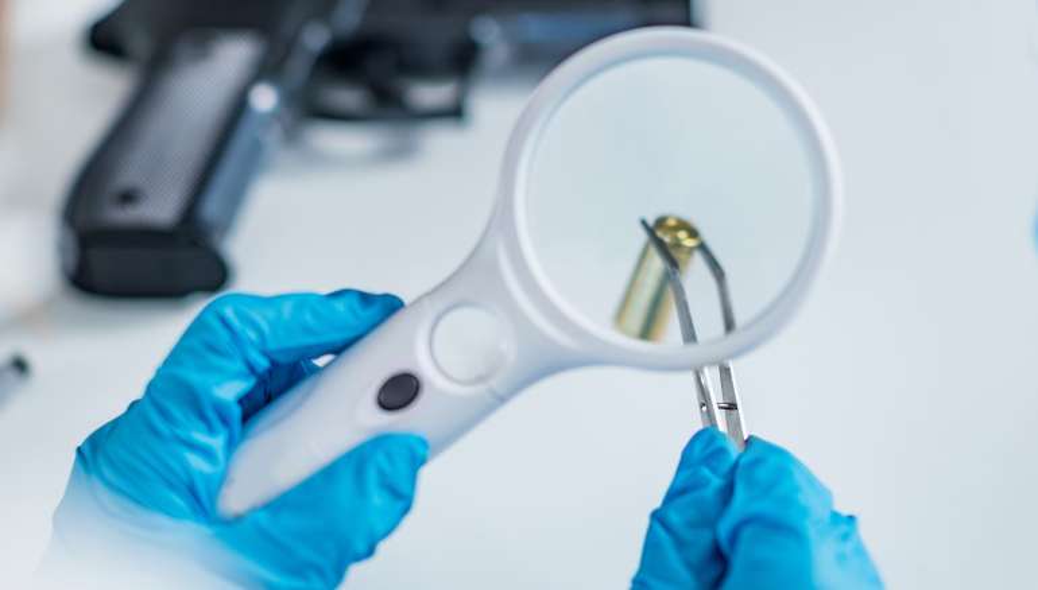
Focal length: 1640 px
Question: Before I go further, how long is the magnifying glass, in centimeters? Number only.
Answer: 18

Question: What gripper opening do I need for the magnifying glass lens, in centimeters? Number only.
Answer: 7

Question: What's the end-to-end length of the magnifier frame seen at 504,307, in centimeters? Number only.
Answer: 18

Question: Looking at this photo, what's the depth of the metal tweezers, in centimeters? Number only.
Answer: 41

